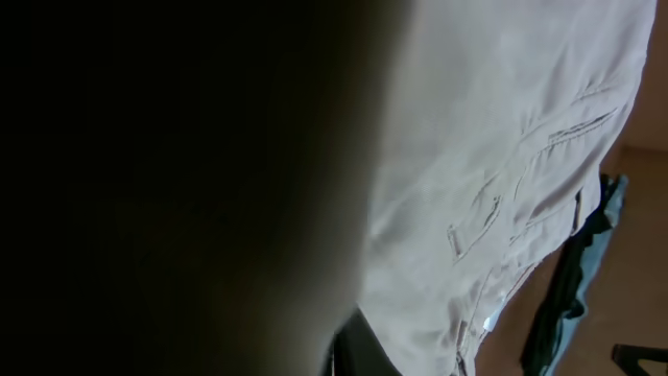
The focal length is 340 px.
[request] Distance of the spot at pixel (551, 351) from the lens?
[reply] approx. 65.3 centimetres
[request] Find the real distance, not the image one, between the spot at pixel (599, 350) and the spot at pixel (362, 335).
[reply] approx. 103.6 centimetres
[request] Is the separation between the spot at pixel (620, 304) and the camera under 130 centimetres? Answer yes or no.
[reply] yes
